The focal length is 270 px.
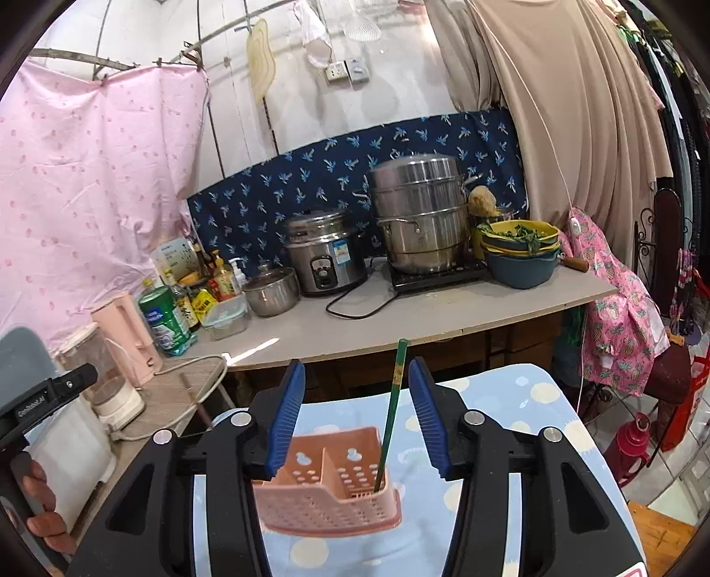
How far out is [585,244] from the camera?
27.09 inches

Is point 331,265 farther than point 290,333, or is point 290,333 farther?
point 331,265

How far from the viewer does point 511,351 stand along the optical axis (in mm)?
718

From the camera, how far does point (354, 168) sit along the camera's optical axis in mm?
980

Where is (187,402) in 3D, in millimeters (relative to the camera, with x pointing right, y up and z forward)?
(-355, -220, 469)

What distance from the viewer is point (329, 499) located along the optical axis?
206 mm

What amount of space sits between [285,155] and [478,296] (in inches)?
34.41

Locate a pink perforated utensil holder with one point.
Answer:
(328, 484)

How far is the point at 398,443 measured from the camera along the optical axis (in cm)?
37.6

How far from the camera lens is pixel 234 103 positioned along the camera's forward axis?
95.4 centimetres

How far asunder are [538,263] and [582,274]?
0.22 metres

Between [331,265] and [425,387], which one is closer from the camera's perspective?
[425,387]

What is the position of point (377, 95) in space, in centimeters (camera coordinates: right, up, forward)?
(8.9, 87.2, 95.0)

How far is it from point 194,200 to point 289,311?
0.75m

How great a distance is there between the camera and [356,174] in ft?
3.24

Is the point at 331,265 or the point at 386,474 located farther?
the point at 331,265

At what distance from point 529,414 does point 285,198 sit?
107.3 cm

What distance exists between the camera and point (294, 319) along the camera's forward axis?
2.632ft

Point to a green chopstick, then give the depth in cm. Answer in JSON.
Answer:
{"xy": [391, 413], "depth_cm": 23.1}
